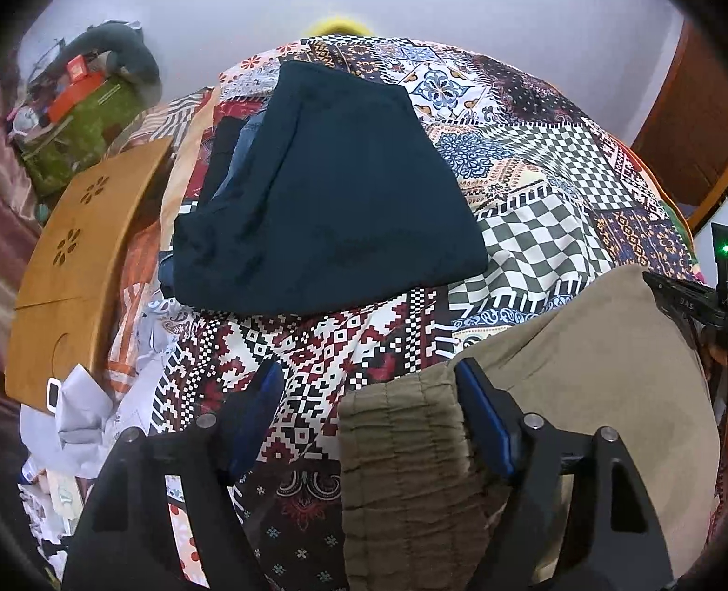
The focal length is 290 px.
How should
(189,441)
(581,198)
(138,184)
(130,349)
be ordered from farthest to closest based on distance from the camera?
(138,184) > (130,349) > (581,198) > (189,441)

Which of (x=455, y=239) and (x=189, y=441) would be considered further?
(x=455, y=239)

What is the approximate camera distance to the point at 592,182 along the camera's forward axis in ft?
1.036

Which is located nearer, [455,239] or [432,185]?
[455,239]

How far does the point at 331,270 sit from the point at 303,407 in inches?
3.98

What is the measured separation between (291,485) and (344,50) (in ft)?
2.064

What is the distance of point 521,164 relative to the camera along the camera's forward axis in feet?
0.789

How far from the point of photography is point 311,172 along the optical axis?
0.781 feet

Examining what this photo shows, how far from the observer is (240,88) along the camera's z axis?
1.157 ft

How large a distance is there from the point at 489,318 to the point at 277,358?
15.9 centimetres

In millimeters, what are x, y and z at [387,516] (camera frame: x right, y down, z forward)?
(9, 89, 89)

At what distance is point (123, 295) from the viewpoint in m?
0.285

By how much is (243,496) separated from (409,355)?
139 mm

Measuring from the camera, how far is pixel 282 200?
22.2 cm

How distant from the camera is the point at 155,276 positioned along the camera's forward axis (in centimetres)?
30.1

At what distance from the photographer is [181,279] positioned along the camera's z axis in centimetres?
18.8

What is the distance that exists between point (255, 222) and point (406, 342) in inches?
5.78

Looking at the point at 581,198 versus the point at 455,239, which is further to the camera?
the point at 581,198

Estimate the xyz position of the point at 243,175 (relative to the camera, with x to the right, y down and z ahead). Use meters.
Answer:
(-0.108, -0.107, 0.225)

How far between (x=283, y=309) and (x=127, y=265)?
0.294m

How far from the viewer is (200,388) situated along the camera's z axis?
0.185m

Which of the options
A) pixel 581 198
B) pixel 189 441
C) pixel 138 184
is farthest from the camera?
pixel 138 184

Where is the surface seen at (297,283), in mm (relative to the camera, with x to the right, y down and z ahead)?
(-49, -9, 209)
